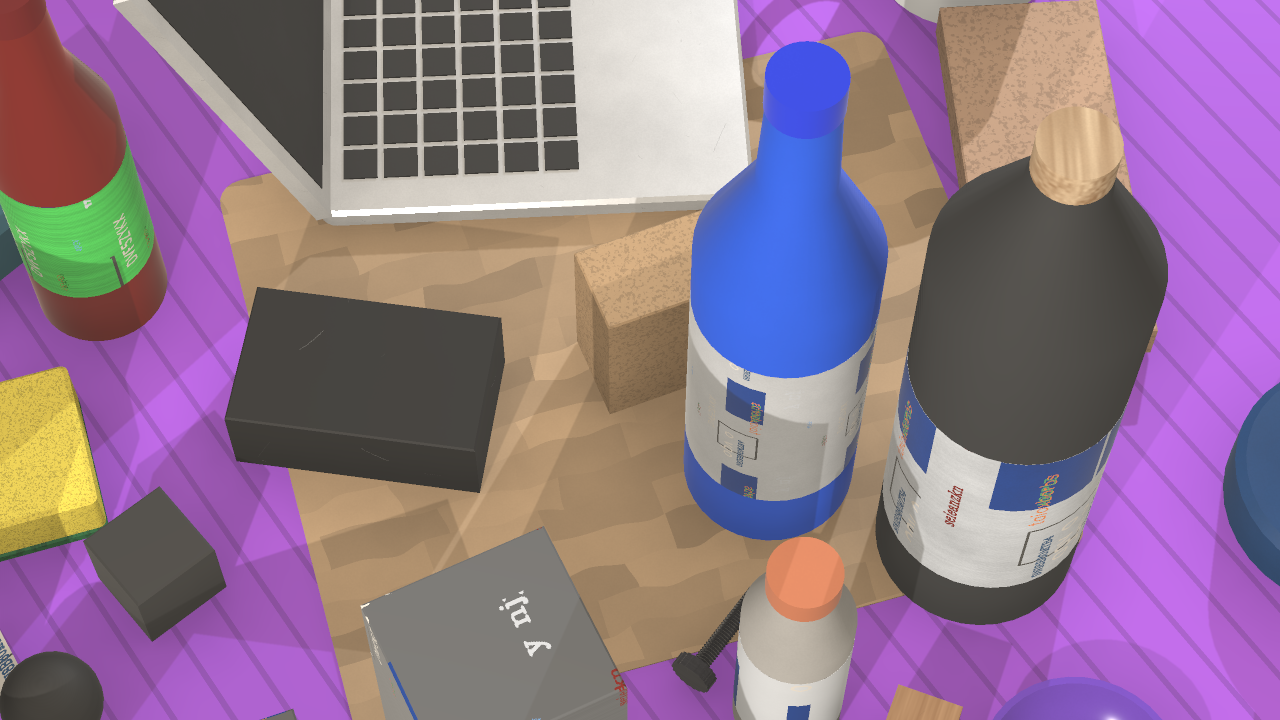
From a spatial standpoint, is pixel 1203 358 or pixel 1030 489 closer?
pixel 1030 489

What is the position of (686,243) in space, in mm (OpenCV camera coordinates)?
(20, -51, 1147)

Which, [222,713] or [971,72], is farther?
[971,72]

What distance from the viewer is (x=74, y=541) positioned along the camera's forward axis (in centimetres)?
116.3

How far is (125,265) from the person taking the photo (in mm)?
1172

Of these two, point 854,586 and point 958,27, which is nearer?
point 854,586

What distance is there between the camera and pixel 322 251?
123.7 centimetres

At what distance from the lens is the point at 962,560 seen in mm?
1093

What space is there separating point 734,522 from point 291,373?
0.673ft

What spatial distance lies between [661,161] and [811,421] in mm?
222

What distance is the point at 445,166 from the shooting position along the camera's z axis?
1244 millimetres

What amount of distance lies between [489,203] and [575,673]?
36.6cm

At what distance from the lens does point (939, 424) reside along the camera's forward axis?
1.014 meters

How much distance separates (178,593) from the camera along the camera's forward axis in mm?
1125

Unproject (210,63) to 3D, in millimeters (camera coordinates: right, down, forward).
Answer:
(-186, -128, 1141)

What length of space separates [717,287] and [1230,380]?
1.035 feet

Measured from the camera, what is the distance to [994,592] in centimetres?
111.6
